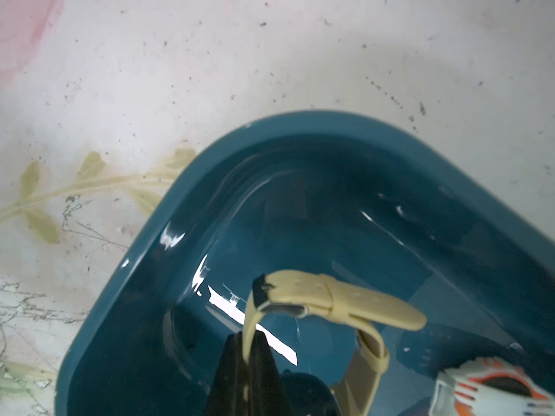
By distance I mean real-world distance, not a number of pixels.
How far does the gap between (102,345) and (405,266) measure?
14.0 cm

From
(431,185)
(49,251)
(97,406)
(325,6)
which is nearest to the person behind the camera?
(431,185)

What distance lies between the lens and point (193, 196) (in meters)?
0.07

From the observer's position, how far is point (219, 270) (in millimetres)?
140

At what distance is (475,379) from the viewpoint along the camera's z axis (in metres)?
0.13

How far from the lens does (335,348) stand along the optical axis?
0.476ft

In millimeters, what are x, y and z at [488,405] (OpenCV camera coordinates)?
(94, 83, 130)

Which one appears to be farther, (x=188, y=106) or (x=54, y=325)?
(x=54, y=325)

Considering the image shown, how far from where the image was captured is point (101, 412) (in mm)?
95

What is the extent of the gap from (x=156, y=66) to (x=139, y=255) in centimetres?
10.3

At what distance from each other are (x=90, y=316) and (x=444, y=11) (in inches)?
7.25

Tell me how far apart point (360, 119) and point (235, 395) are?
0.239 ft

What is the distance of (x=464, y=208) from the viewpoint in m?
0.07

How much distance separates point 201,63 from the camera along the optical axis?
126mm

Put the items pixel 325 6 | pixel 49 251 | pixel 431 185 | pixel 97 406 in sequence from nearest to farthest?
pixel 431 185 → pixel 97 406 → pixel 325 6 → pixel 49 251

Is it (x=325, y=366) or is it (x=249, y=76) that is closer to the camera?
(x=249, y=76)

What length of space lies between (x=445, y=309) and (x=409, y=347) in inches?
1.02

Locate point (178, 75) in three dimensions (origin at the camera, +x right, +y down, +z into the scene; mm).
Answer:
(-54, -66, 127)

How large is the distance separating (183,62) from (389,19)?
101mm

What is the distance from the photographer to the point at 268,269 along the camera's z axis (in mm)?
139

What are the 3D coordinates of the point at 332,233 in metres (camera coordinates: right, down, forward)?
(0.027, 0.012, 0.134)

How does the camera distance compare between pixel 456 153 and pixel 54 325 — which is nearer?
pixel 456 153

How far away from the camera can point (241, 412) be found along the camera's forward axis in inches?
2.52
